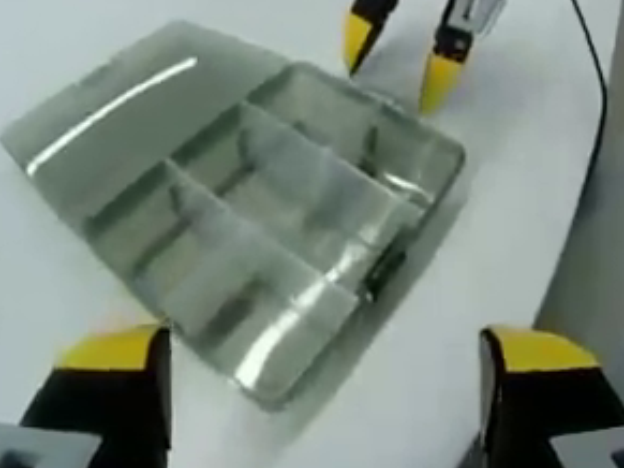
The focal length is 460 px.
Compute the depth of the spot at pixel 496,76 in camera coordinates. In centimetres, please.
34.0 cm

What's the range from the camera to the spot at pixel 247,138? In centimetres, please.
25.3 cm

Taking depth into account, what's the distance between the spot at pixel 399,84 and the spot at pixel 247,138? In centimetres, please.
13.7 cm

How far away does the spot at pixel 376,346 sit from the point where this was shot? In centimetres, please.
22.3 cm

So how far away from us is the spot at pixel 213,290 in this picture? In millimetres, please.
230 mm

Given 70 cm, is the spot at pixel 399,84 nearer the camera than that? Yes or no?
yes

